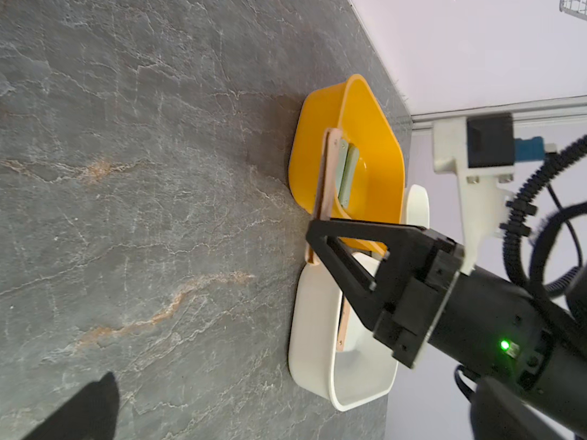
Q: lateral offset of the yellow tub at (341, 105) from the end effector's fingertips.
a: left 6 cm
b: right 6 cm
Answer: b
what's the forward distance to the yellow tub at (341, 105) from the fingertips along the tool axis
a: 15 cm
b: 32 cm
Answer: b
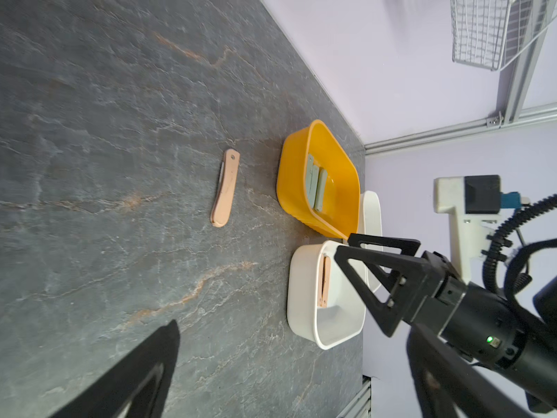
Q: lateral offset of the yellow tub at (304, 141) from the end effector's fingertips.
a: left 3 cm
b: right 3 cm
Answer: b
what's the forward distance to the yellow tub at (304, 141) from the fingertips along the tool axis
a: 9 cm
b: 31 cm
c: 17 cm
d: 59 cm
Answer: b
